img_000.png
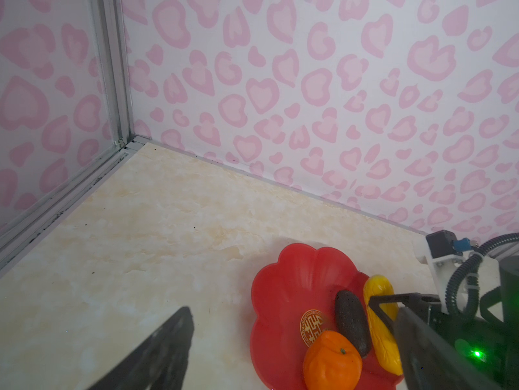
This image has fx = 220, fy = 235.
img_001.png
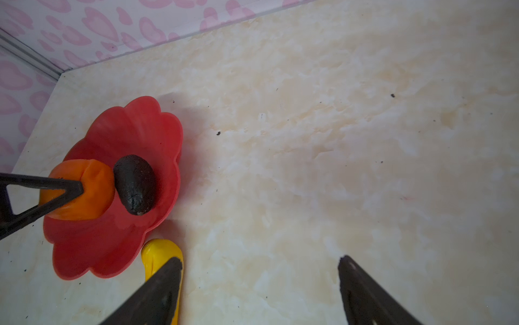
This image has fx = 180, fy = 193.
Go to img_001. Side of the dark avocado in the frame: left.
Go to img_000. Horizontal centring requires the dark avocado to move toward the left.
